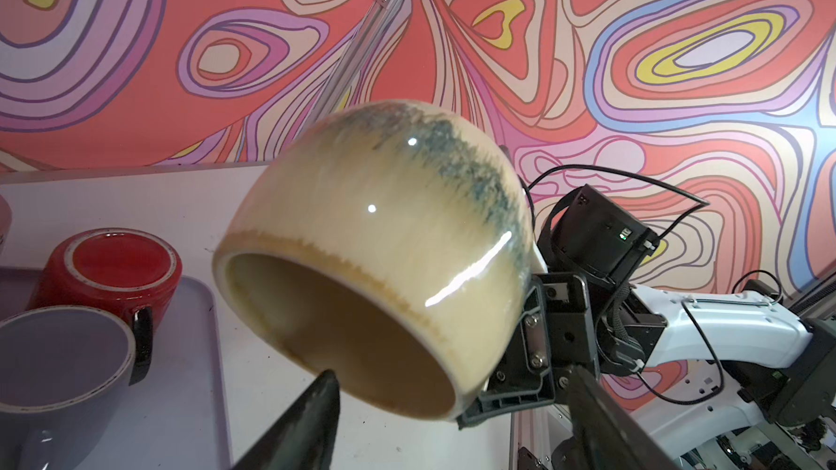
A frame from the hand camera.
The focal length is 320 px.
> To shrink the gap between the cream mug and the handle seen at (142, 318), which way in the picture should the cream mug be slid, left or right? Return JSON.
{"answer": "left"}
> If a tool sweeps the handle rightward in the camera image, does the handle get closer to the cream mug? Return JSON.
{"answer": "yes"}
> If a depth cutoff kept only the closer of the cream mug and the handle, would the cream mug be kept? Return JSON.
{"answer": "yes"}
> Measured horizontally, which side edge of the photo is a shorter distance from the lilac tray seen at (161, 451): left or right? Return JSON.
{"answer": "left"}
